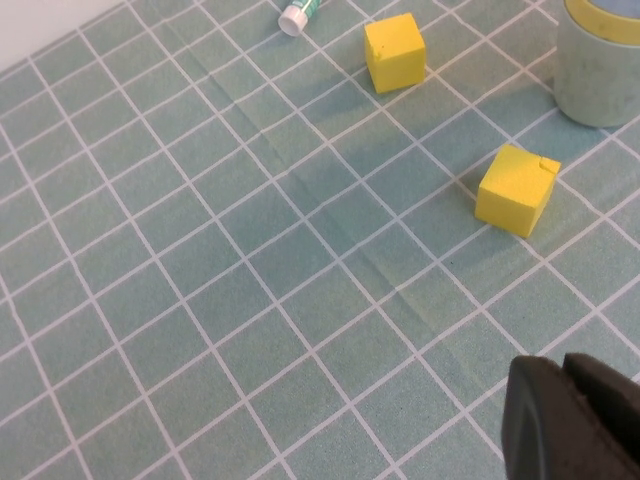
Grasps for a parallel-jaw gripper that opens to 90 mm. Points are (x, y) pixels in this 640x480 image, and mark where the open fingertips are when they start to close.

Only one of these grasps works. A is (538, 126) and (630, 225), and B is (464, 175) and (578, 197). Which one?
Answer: B

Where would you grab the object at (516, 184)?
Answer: [[469, 183], [560, 218]]

